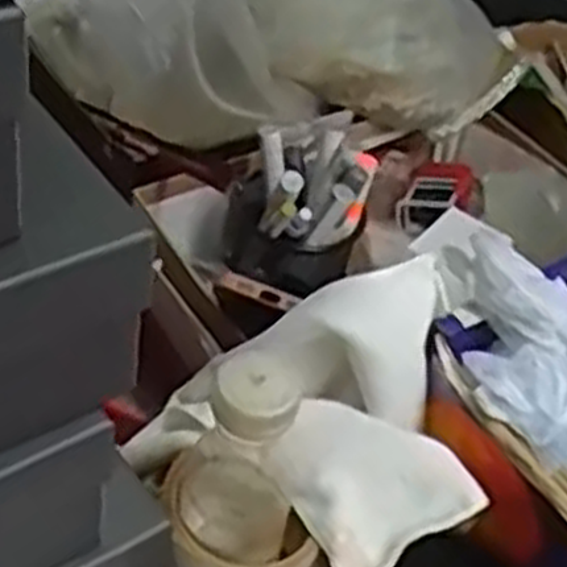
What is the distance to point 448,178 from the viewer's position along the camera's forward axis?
802 millimetres

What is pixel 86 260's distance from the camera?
1.223 ft

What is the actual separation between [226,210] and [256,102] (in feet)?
0.27

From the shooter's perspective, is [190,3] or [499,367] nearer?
[499,367]

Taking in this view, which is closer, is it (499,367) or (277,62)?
(499,367)

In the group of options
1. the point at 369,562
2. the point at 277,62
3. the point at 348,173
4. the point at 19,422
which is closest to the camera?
the point at 19,422

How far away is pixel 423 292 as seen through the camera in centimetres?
56.5

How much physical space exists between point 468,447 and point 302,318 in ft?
0.37

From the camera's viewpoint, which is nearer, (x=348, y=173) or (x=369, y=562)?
(x=369, y=562)

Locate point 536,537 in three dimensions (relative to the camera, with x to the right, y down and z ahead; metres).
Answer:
(0.128, 0.129, 0.549)

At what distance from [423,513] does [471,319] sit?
10.9cm

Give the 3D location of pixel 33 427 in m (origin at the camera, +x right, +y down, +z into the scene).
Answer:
(-0.103, 0.059, 0.423)

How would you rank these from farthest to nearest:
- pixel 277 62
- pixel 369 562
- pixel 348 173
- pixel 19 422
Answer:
1. pixel 277 62
2. pixel 348 173
3. pixel 369 562
4. pixel 19 422

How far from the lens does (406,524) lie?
53.4 cm

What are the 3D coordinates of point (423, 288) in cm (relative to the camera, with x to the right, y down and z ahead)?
(7.4, 0.2, 56.4)

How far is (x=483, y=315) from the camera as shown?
0.58 m

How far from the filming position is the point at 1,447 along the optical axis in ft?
1.37

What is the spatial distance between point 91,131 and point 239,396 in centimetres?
28.2

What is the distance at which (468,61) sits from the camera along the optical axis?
781 mm

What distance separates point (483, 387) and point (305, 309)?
9.8 cm

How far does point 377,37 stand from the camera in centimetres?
73.2

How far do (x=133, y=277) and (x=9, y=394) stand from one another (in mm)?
65

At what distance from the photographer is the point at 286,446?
0.56 m
